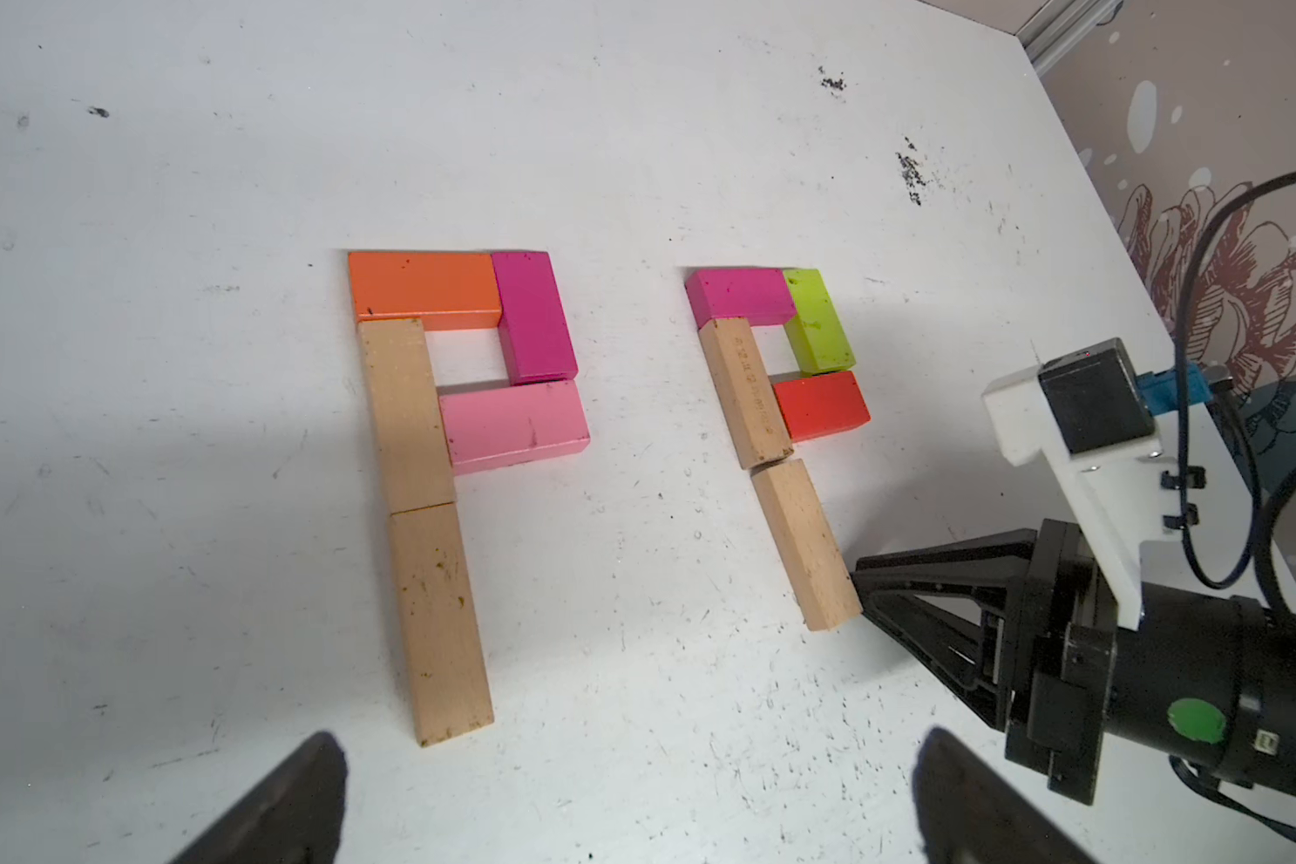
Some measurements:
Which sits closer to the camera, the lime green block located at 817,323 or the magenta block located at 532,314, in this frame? The magenta block, I think.
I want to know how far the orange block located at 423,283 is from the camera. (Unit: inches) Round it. Estimated at 10in.
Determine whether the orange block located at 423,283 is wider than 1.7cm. Yes
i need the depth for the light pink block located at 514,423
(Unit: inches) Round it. Somewhere near 10in.
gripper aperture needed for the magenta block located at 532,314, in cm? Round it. 3cm or so.
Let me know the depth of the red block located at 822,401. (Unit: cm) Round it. It's about 32cm away.
